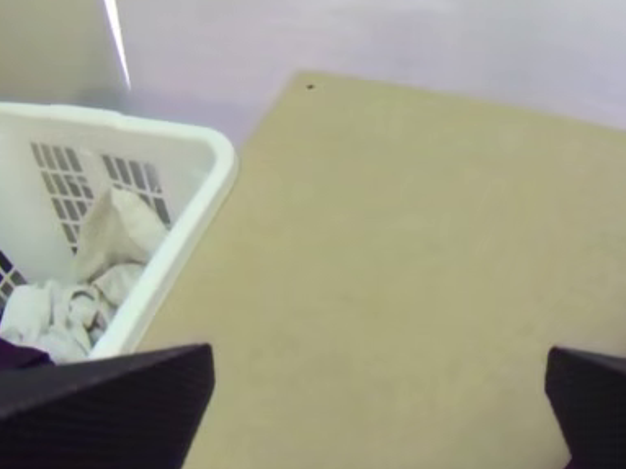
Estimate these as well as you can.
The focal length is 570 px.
From the camera, how far is the spot at x=348, y=7 (millimetres)? A rough figure will do. Don't use digits.
six hundred twenty-seven millimetres

How far is the spot at x=293, y=308 from where the picture was taken (millimetres)? A rough figure will do. Don't use digits.
three hundred eighty millimetres

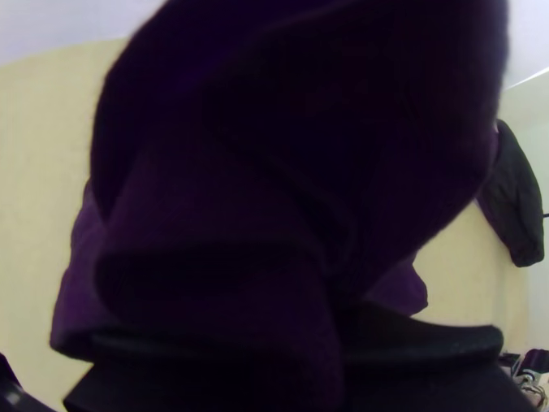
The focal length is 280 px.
From the camera, how far is the spot at x=520, y=220 (millimetres)? A rough figure will do. Don't use digits.
four hundred eleven millimetres

How far is the spot at x=88, y=171 from where the picture was taken (millimetres)? A rough figure will do. Don't use digits.
two hundred twenty-four millimetres

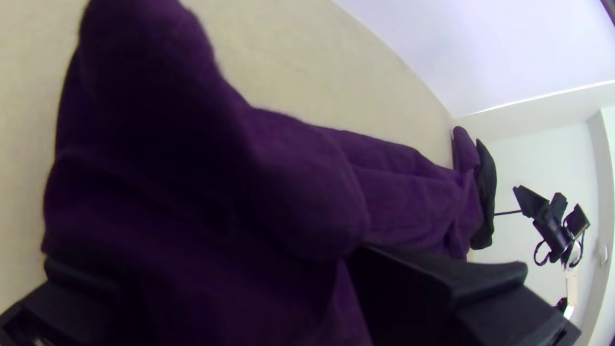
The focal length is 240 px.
From the camera, how far is the spot at x=405, y=92 (millimetres)? A rough figure will do. Don't use digits.
three hundred forty-six millimetres

How far is the spot at x=126, y=97 from where the picture was taken (millimetres)? A rough figure will do. Don't use digits.
fifty-nine millimetres

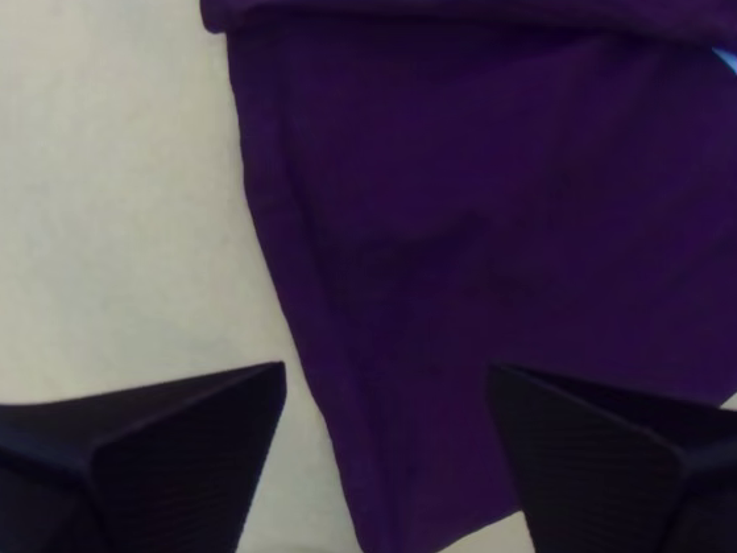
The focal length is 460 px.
From the camera, how far is the spot at x=419, y=387 (millimetres)? A rough figure will do. Don't use digits.
two hundred seven millimetres

How far is the spot at x=735, y=296 from where the picture was taken (millimetres)? A rough figure will do. Don't use digits.
two hundred twelve millimetres

